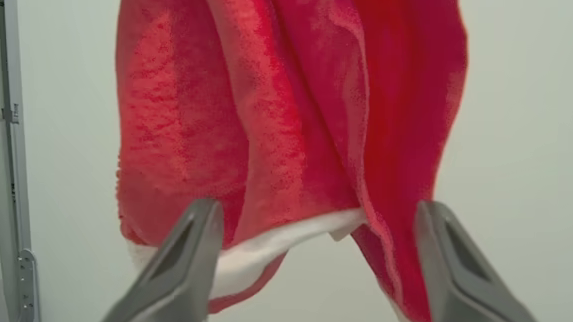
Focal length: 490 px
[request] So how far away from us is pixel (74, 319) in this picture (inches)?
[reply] Around 35.8 inches
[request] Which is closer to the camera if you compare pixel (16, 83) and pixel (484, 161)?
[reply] Pixel (484, 161)
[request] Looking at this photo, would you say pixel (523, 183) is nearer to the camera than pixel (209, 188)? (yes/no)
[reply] No
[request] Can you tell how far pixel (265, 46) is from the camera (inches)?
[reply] Around 5.8 inches
